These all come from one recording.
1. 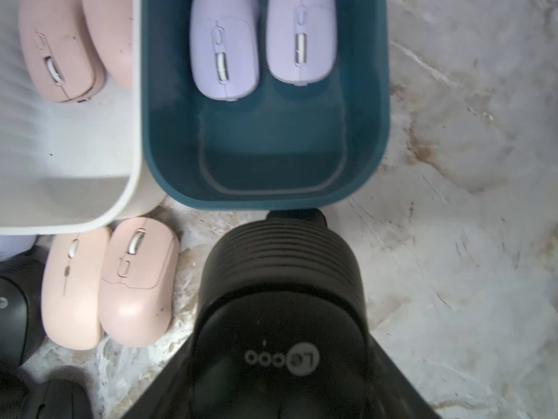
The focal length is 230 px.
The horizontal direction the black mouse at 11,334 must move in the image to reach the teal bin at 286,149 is right.
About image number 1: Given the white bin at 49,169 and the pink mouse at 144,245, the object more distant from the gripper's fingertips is the white bin.
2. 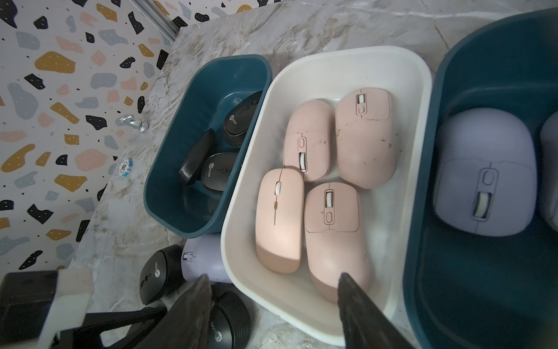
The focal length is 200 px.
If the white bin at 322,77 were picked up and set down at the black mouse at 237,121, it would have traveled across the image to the left.
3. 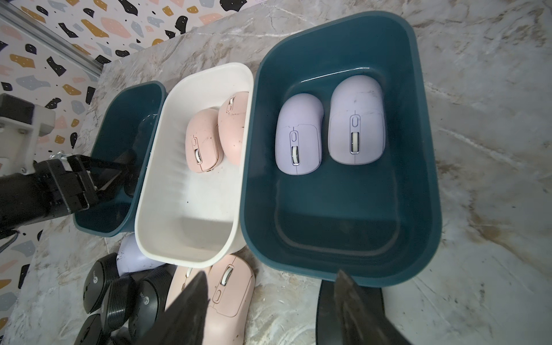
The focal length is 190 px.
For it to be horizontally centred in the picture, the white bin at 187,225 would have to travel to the right.
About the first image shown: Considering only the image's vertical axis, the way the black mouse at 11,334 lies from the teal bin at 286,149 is down.
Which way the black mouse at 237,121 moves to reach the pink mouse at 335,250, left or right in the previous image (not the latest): right.
